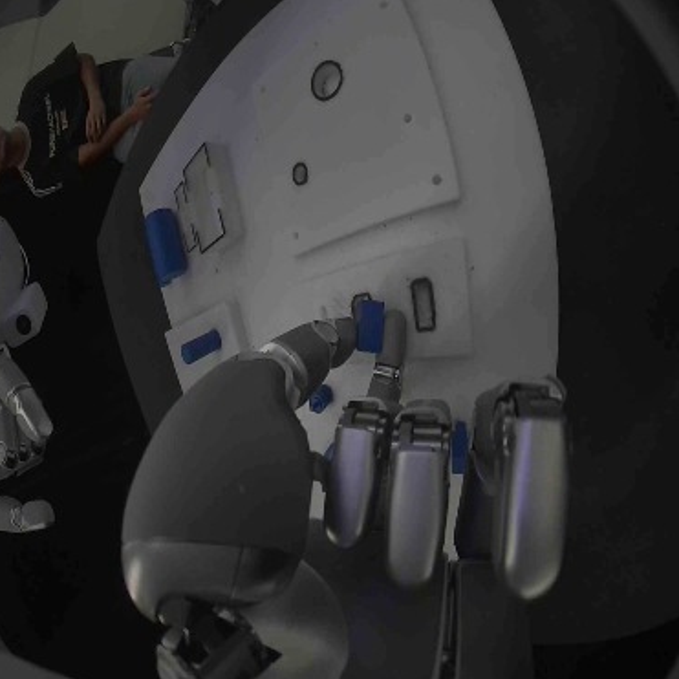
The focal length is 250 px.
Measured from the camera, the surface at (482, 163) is 11.1 centimeters away.
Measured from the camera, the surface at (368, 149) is 12.7 centimeters away.
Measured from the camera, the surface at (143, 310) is 32.6 centimeters away.
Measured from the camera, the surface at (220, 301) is 22.2 centimeters away.
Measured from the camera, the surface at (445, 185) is 11.6 centimeters away.
